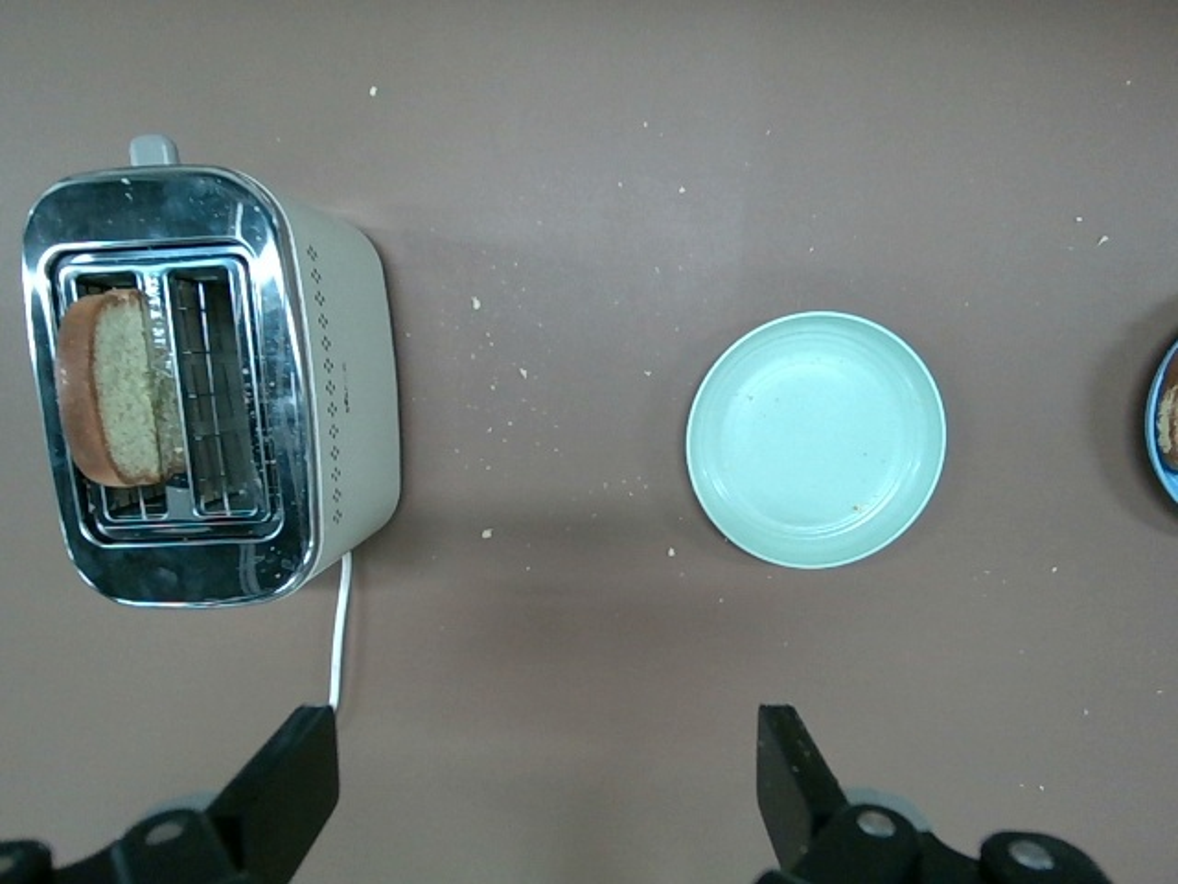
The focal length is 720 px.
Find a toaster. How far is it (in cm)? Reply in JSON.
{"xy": [267, 321], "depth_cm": 38.6}
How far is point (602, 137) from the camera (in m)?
0.541
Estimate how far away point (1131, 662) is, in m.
0.586
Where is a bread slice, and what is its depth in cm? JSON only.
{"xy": [107, 391], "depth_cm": 35.5}
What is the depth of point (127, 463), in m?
0.368
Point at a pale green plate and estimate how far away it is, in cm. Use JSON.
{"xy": [816, 424], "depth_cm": 56.0}
